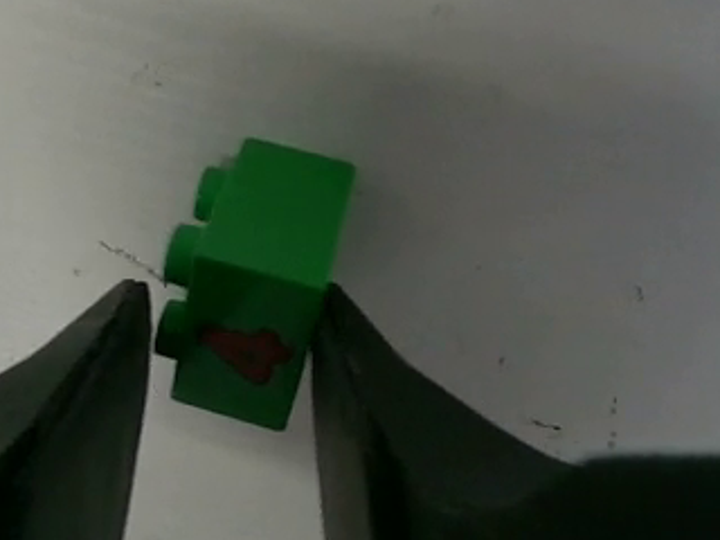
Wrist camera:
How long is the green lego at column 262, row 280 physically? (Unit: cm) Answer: roughly 4.3 centimeters
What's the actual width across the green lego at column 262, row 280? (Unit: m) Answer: roughly 0.023 meters
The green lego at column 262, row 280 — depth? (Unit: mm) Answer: roughly 124 millimeters
